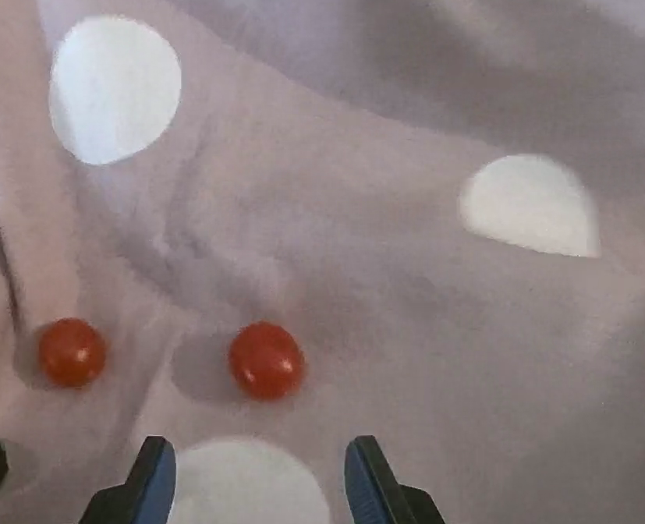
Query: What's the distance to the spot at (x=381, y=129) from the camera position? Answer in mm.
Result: Around 209 millimetres
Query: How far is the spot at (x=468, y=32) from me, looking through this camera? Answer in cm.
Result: Around 17.9 centimetres
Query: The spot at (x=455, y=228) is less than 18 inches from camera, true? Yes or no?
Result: Yes
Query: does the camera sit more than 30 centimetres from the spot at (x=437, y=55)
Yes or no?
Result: No
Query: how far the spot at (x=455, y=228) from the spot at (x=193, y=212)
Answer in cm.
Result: Around 10.5 centimetres
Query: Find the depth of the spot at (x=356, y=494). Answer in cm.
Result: Around 10.2 centimetres
